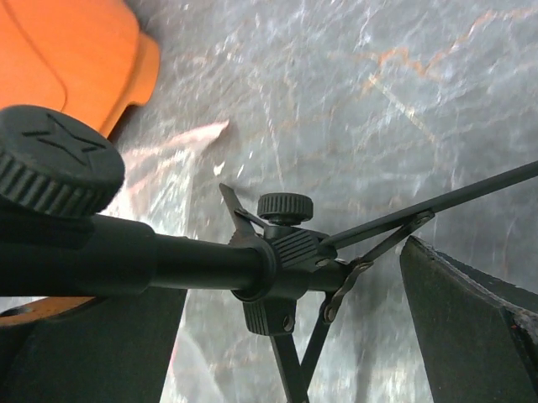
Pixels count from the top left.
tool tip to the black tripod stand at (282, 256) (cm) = 2.7
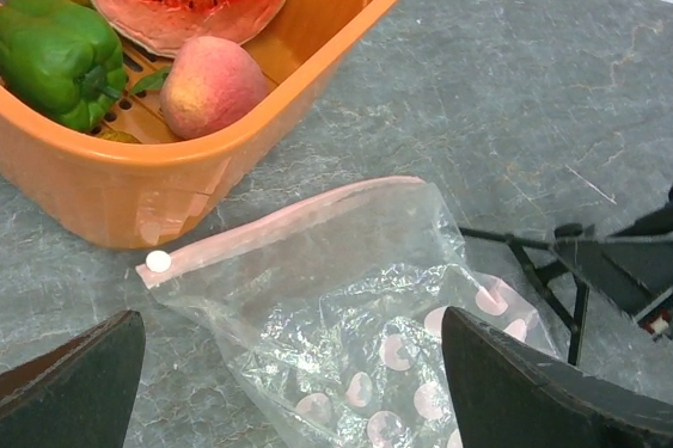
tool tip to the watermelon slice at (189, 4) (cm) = 31.0
